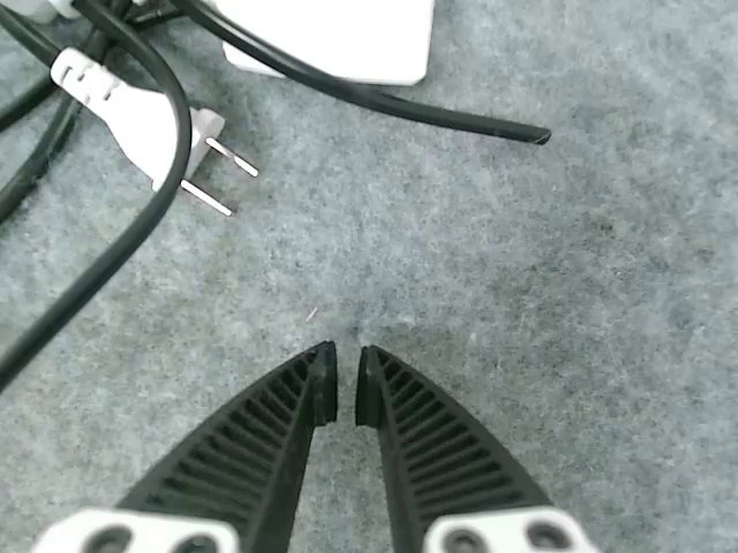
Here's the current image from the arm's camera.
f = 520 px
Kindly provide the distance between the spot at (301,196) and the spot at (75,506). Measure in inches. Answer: 3.8 inches.
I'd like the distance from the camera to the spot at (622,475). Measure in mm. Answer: 143 millimetres.
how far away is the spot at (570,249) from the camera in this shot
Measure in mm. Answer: 147 millimetres.
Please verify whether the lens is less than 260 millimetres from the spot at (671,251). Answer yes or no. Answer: Yes.
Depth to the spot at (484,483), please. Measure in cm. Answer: 8.5 centimetres.
